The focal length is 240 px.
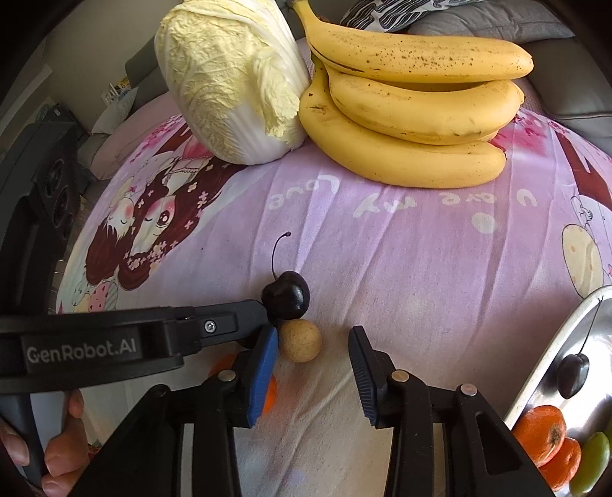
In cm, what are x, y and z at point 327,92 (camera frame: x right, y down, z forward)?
(1.3, -13.3, 14.0)

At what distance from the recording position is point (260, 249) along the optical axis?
165 millimetres

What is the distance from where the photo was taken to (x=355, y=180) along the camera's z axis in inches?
6.59

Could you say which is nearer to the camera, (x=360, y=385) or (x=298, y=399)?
(x=360, y=385)

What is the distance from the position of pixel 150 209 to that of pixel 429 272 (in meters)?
0.313

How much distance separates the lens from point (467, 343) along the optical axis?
0.102m

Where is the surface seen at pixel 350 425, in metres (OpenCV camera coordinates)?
(0.022, 0.084, 0.106)

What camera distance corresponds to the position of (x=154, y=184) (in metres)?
0.261

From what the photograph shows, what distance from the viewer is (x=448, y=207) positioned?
5.42 inches

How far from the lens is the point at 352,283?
5.42 inches

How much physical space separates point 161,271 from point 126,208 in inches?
7.15

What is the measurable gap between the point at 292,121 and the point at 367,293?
0.473 feet

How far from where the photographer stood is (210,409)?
0.190 ft

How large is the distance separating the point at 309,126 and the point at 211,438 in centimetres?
18.8

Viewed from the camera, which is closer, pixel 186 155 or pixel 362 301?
pixel 362 301

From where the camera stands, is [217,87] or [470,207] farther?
[470,207]

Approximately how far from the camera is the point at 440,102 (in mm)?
104
